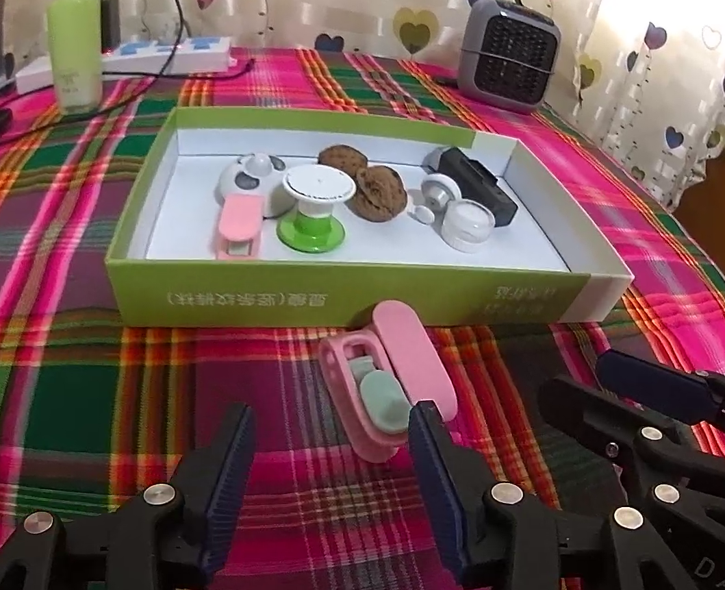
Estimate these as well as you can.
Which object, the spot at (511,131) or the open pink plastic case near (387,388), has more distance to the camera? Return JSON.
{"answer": "spot at (511,131)"}
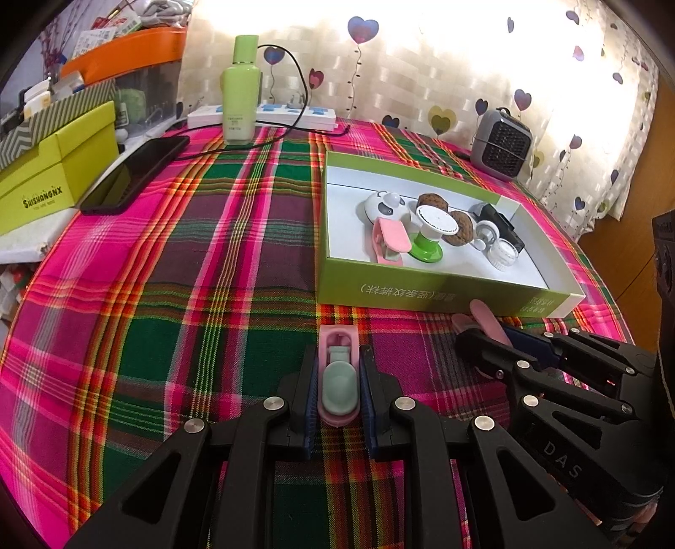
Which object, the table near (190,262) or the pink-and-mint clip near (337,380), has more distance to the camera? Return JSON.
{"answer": "table"}
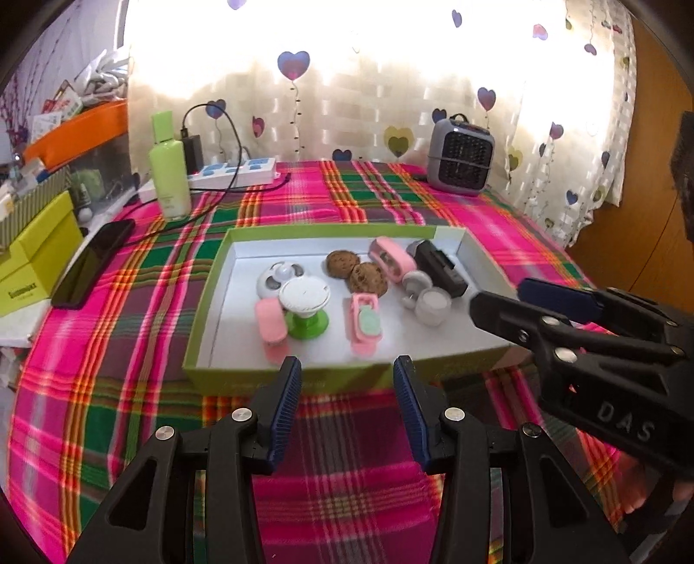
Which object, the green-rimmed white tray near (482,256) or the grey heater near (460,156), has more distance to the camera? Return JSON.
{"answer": "grey heater"}
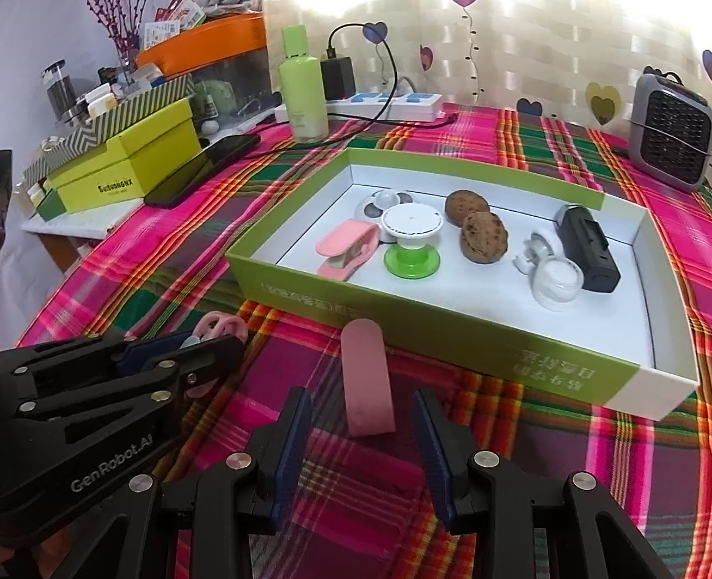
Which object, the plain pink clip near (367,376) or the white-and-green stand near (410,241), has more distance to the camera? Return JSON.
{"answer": "white-and-green stand"}
